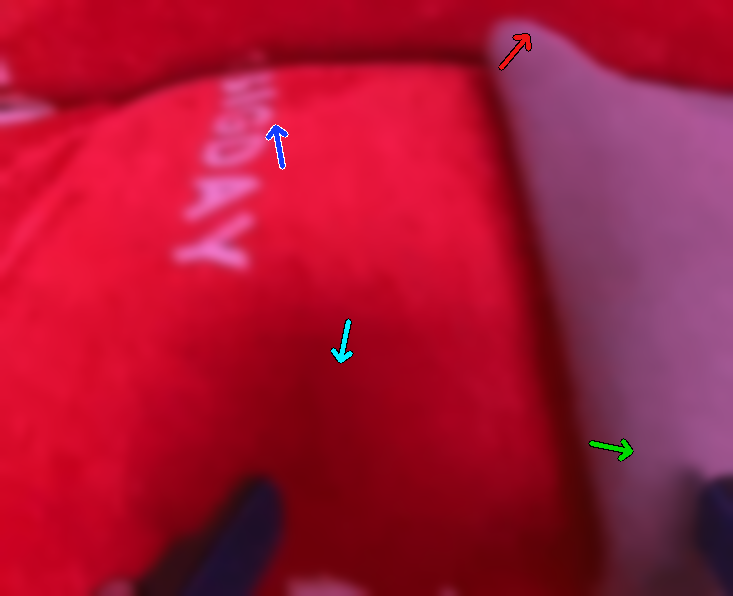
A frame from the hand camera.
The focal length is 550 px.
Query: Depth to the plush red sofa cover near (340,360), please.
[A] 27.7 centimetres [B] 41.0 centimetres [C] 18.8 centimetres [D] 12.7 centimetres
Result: C
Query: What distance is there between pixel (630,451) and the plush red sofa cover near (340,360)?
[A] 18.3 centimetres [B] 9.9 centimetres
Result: B
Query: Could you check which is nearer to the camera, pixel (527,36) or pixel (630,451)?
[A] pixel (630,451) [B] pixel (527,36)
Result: A
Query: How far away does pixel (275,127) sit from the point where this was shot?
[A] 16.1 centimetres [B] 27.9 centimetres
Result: B
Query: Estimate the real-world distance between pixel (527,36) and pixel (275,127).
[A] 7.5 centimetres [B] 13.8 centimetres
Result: B
